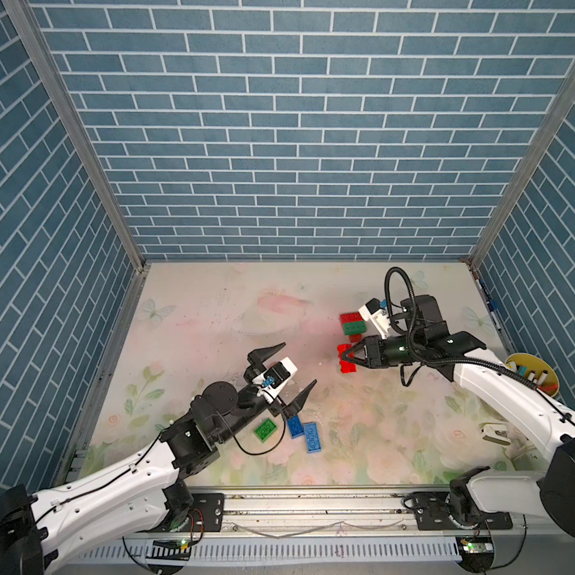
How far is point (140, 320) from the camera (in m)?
1.080
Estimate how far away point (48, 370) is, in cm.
80.5
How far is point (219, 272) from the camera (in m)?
1.220
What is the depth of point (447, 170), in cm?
100.9
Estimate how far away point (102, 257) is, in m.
1.048
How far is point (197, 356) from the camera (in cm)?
99.5
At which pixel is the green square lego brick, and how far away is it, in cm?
(264, 431), 85.2 cm
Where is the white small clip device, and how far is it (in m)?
(491, 431), 0.844 m
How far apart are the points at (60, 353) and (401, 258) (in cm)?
107.6
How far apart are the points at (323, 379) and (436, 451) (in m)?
0.321
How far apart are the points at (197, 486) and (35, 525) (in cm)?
41.1
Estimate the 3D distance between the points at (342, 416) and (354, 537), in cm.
25.5
